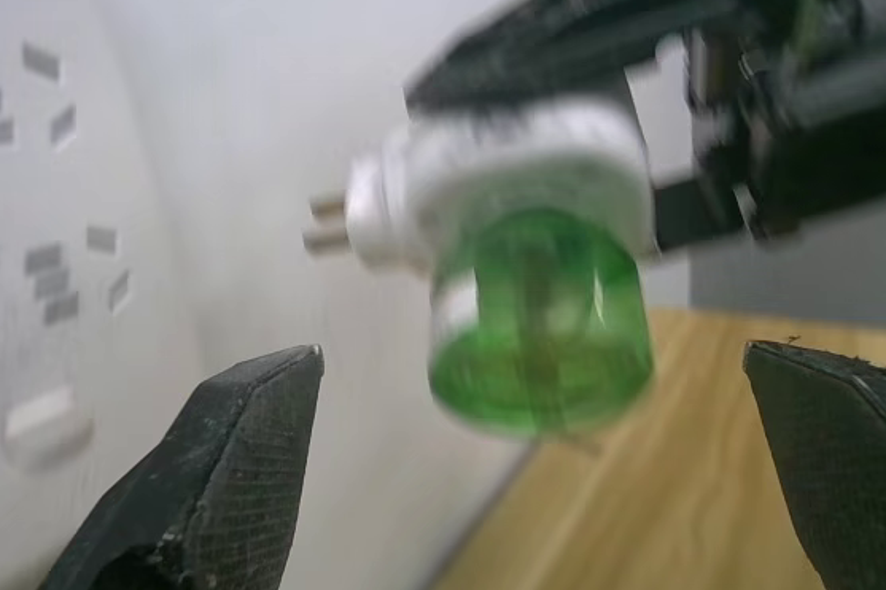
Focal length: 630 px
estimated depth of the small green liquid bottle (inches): 4.6
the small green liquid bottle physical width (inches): 1.6
